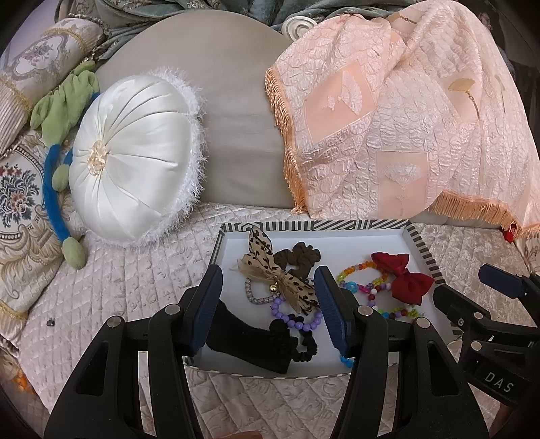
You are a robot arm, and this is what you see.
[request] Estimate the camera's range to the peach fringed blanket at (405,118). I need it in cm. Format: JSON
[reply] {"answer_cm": 27.1}
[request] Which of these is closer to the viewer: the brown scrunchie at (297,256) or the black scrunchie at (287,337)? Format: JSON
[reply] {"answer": "black scrunchie"}
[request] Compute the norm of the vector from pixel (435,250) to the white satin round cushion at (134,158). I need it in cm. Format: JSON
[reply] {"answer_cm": 55.4}
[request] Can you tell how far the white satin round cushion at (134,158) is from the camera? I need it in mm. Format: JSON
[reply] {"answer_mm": 285}
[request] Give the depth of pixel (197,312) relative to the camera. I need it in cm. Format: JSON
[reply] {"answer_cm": 7.5}
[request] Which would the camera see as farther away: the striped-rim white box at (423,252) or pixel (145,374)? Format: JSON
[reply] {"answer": "striped-rim white box at (423,252)"}
